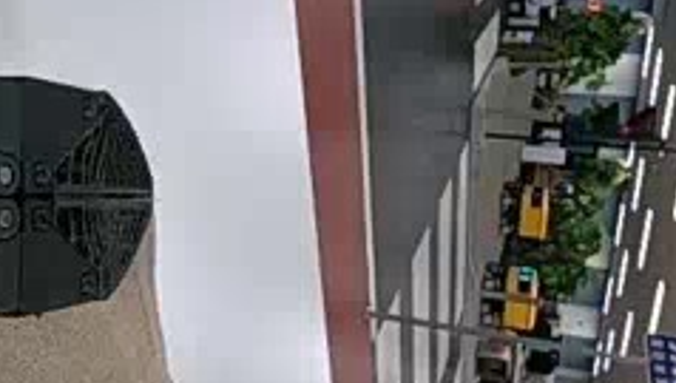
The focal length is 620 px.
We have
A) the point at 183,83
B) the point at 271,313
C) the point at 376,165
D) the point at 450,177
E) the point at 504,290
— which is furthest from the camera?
the point at 504,290

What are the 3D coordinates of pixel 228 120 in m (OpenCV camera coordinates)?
(-0.073, -0.048, 0.418)

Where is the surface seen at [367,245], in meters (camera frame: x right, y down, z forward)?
(0.183, 0.326, 3.714)

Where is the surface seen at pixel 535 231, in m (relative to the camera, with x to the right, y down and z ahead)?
(3.159, 0.638, 9.736)

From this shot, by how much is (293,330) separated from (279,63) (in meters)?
0.238

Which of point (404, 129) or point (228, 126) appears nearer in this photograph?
point (228, 126)

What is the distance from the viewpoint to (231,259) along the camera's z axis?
441mm

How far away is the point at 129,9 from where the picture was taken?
31.8cm

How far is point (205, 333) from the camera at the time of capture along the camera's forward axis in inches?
16.53

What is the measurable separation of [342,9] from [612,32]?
724.3 cm

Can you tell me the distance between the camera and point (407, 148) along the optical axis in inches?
169.58

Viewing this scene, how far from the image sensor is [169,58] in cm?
35.2

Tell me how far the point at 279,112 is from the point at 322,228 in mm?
2540

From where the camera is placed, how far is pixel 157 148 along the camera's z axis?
354mm

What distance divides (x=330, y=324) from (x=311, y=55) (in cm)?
142.2

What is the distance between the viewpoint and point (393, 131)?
396.0cm

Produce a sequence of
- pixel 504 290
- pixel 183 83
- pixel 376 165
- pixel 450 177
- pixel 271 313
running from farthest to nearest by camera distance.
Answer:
pixel 504 290 > pixel 450 177 > pixel 376 165 > pixel 271 313 > pixel 183 83

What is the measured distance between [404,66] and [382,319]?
1649 millimetres

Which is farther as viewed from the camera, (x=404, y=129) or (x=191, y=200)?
(x=404, y=129)

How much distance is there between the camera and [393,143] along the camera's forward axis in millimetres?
3985

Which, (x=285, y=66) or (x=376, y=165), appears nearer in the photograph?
(x=285, y=66)

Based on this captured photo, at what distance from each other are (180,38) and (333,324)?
303.6 cm

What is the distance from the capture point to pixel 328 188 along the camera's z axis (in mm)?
3043
